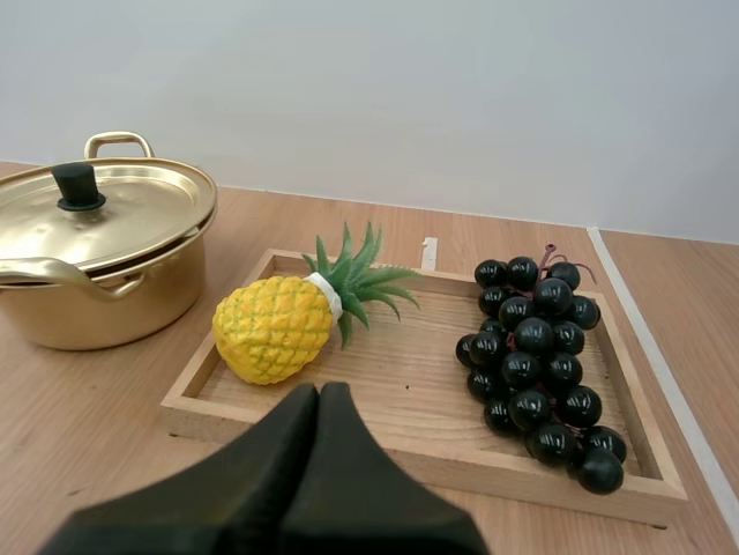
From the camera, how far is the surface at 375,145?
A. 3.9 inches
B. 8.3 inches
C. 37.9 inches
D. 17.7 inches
D
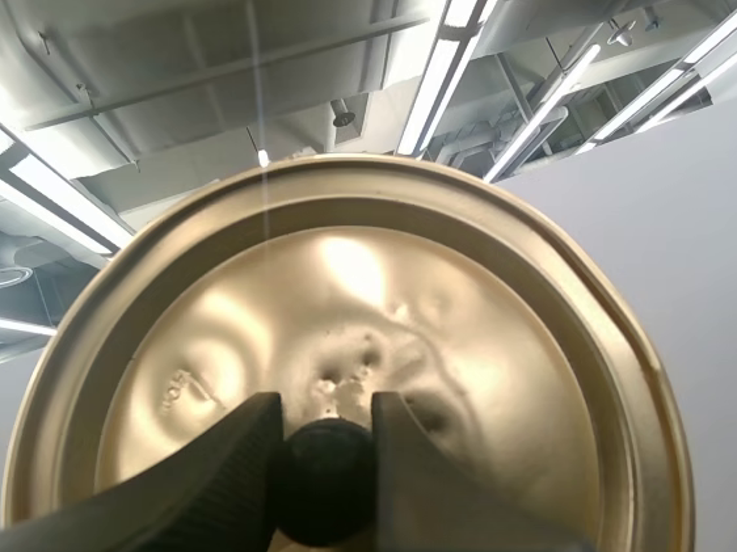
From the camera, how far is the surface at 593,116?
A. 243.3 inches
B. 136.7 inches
B
